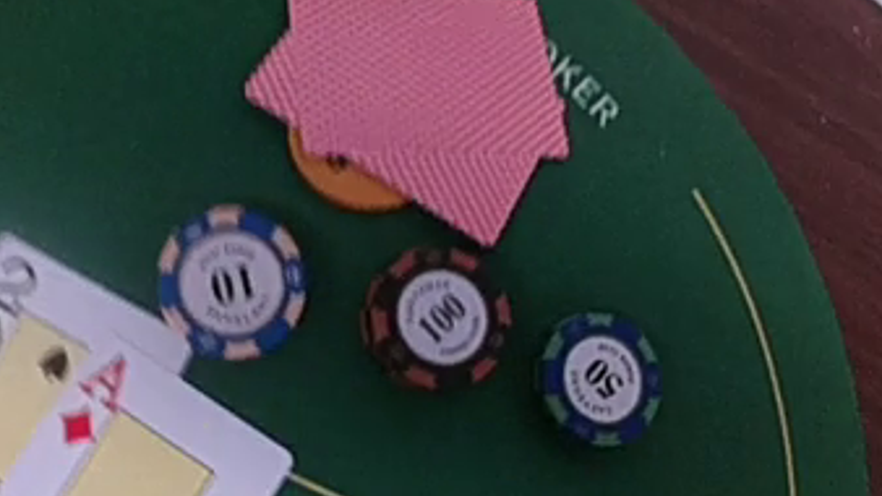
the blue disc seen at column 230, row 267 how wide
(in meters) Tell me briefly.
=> Something like 0.039 m.
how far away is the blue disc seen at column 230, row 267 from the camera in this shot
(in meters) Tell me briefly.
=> Around 0.229 m.
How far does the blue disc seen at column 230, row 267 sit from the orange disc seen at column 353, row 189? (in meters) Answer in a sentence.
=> It comes to 0.047 m.
